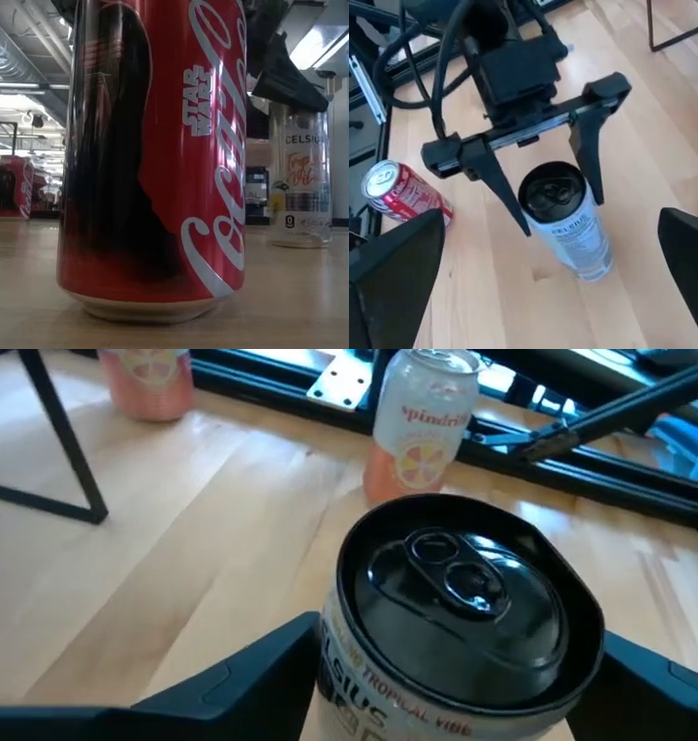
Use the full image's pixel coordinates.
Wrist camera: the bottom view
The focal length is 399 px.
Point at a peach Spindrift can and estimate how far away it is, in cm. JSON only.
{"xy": [423, 420], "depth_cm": 26.2}
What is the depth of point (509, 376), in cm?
61.9
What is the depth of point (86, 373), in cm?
37.4
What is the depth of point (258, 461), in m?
0.340
